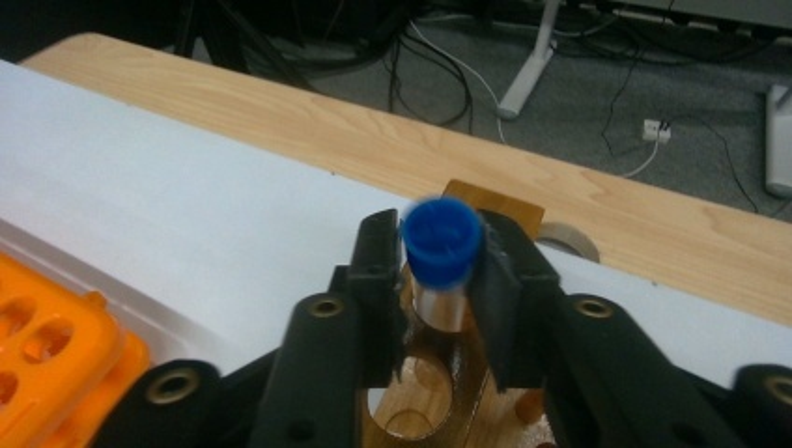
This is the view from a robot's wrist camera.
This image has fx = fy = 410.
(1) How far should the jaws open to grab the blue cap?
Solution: 14 mm
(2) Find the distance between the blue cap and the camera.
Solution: 75 mm
